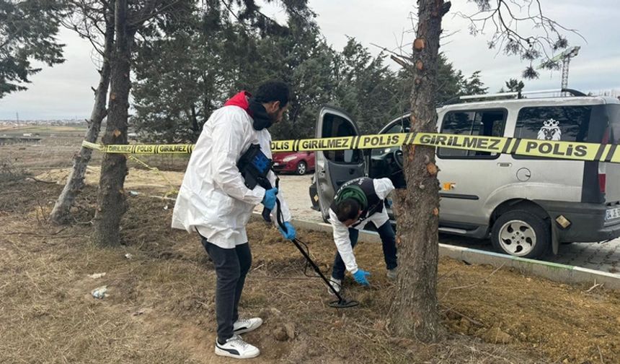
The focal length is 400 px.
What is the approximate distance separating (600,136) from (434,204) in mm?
2963

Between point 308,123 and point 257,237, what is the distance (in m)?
14.1

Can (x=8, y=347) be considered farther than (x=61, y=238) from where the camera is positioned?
No

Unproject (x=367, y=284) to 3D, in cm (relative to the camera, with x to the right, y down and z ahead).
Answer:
(51, 92, 354)

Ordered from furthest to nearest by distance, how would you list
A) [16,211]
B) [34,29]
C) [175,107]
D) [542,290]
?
[175,107], [34,29], [16,211], [542,290]

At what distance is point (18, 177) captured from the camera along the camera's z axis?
10477mm

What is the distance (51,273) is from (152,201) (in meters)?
4.15

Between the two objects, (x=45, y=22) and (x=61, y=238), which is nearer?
(x=61, y=238)

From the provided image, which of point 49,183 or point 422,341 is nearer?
point 422,341

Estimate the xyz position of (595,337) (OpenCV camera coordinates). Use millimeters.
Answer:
(1951, 1063, 2717)

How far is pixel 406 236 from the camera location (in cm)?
269

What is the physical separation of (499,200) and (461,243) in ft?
3.59

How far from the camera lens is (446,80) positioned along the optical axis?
3271 mm

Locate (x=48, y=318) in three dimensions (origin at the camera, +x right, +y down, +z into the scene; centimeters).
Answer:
(-212, 110, 322)

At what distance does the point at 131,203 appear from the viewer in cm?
809

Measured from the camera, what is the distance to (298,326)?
2.90 m

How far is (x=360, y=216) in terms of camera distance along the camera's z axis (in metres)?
3.42

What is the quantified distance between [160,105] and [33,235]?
13.8 metres

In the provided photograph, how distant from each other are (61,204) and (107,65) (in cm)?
245

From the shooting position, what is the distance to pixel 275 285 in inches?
150

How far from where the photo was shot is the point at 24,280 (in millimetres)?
3953

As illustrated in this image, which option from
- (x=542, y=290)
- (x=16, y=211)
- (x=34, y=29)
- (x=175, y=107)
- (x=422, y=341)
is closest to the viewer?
(x=422, y=341)

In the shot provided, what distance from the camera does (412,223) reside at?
2.65m
